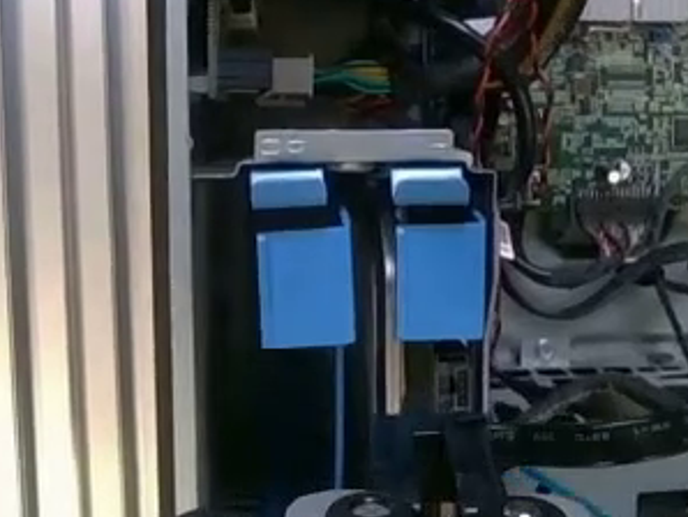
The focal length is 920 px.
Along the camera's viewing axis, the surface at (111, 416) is 36.4cm out.
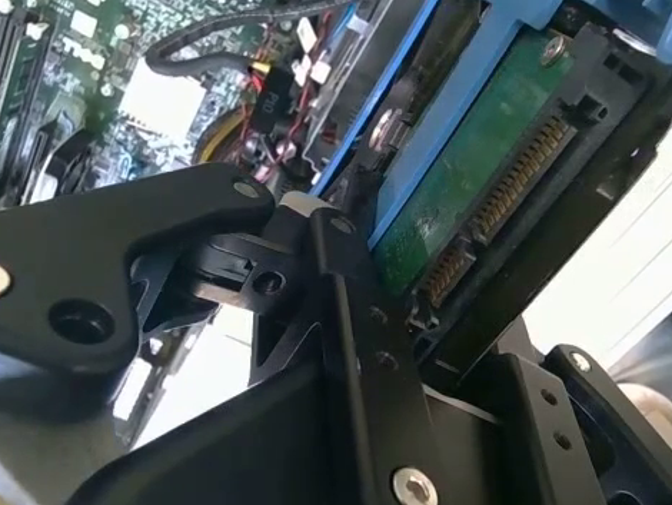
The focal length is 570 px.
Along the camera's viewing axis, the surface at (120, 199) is 9.2cm out.
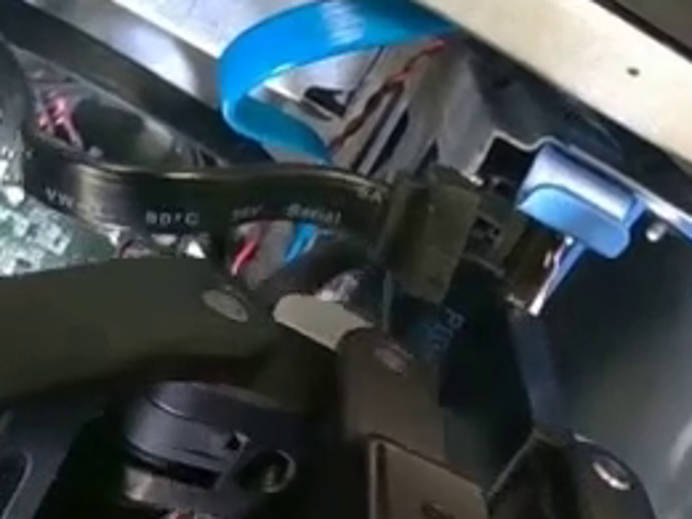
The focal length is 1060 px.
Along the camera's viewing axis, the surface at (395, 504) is 9.1cm out.
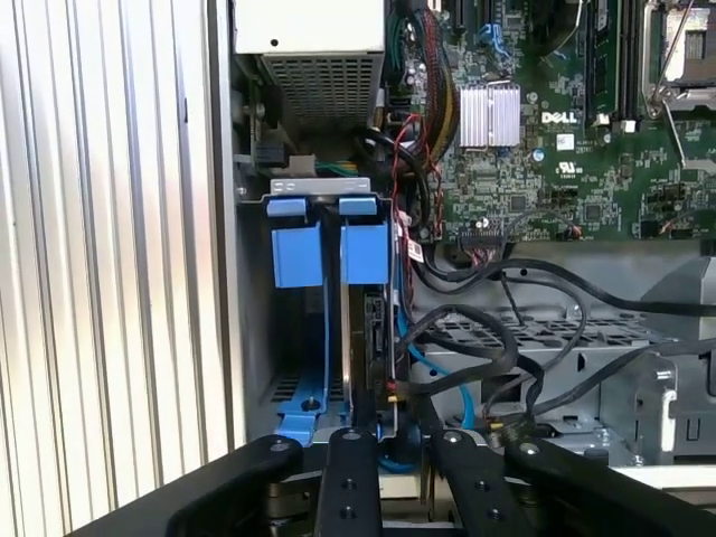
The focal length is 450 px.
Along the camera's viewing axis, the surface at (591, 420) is 26.5cm out.
